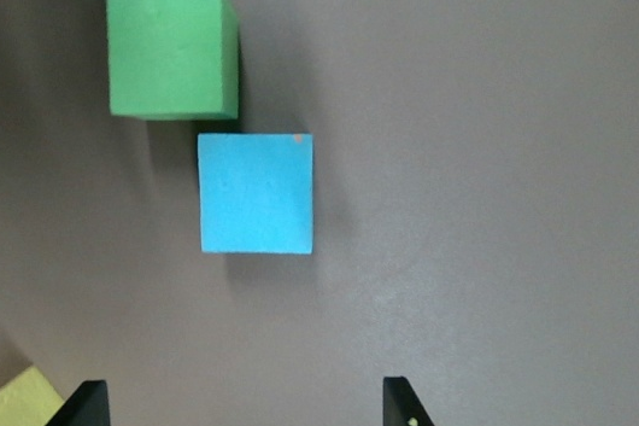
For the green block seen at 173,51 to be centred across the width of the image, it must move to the right.
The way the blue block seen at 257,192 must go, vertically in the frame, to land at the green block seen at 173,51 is up.
